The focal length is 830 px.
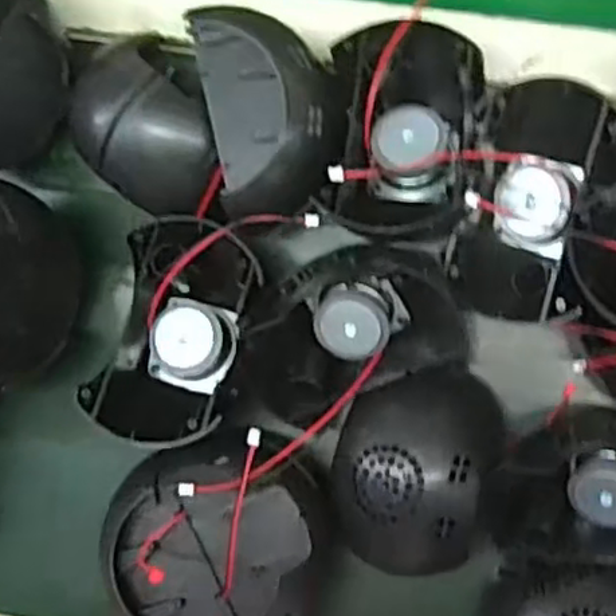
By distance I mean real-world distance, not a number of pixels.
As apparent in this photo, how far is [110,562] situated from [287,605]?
0.105 meters

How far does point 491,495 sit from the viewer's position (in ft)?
1.547

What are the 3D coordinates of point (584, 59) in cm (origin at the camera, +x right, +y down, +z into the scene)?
(17.0, -15.1, 50.0)

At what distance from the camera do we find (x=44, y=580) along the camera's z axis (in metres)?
0.576

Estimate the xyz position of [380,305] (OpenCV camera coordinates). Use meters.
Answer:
(0.044, -0.001, 0.483)

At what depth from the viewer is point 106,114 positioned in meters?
0.517

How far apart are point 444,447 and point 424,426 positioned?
0.055 ft

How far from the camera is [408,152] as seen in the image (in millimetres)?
480

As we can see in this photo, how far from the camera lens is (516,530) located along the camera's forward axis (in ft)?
1.552

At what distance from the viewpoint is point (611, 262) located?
0.414 metres

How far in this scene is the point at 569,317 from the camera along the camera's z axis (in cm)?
43.7

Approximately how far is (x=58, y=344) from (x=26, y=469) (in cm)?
9.7

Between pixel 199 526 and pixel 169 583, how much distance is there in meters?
0.036

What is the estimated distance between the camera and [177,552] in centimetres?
48.1

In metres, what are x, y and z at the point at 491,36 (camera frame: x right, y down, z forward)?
(0.114, -0.164, 0.505)

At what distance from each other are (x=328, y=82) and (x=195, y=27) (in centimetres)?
7.9

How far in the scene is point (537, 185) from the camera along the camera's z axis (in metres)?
0.464

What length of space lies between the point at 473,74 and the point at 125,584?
0.350 m
